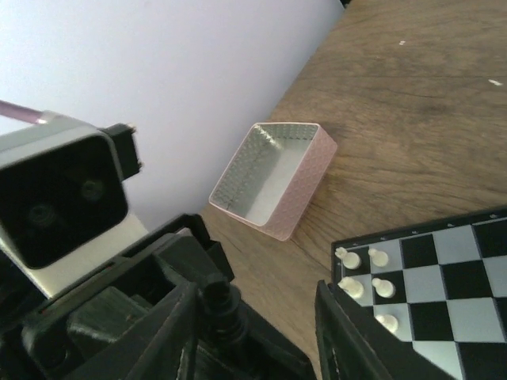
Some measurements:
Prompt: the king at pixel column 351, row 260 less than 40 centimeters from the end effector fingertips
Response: Yes.

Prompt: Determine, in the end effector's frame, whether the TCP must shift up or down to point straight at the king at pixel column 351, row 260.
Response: Down.

